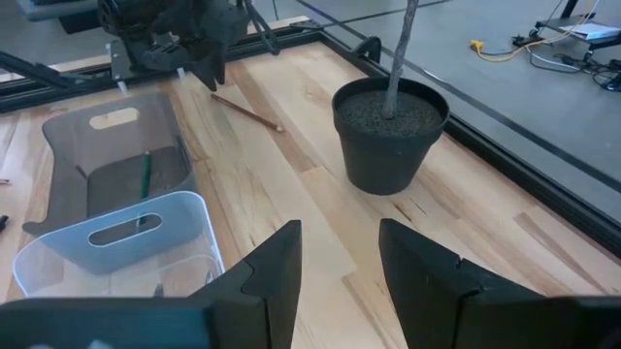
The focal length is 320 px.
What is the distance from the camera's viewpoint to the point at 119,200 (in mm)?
378

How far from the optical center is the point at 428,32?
3050 mm

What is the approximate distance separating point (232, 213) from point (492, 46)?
10.463ft

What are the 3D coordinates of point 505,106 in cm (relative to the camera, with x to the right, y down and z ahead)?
(129.8, -46.9, 209.6)

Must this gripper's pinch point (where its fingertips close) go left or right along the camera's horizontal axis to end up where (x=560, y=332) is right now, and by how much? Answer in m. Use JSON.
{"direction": "right", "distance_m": 0.020}

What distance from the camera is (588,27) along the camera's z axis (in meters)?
2.588

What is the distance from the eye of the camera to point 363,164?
341mm

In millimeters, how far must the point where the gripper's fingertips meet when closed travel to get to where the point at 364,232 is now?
233

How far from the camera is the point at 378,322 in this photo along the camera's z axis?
26.7cm

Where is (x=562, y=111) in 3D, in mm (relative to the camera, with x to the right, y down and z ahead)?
(1639, -425, 2037)

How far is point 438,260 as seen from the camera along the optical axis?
2.89 inches

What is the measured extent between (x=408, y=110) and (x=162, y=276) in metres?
0.307

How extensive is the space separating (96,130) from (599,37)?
11.268ft

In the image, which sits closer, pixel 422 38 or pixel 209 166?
pixel 209 166

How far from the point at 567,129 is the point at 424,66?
1097 mm

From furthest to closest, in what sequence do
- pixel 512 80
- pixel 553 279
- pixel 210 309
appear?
pixel 512 80, pixel 553 279, pixel 210 309

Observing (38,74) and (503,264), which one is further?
(38,74)

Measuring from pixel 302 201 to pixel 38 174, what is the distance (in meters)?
0.359

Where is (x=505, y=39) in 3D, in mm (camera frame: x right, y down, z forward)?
(1777, -1256, 2863)

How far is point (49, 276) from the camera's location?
266 mm

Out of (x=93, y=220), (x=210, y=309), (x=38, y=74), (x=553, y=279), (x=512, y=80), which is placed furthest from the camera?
(x=512, y=80)

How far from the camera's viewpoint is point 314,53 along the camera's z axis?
2.195 feet

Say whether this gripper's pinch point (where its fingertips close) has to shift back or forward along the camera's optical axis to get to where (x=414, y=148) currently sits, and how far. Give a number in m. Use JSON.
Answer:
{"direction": "forward", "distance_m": 0.198}

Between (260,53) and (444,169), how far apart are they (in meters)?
0.468

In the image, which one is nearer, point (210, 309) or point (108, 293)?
point (210, 309)

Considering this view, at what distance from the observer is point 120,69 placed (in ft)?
1.943

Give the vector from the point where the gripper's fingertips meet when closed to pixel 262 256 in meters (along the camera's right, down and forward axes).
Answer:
(-0.022, 0.001, -0.033)
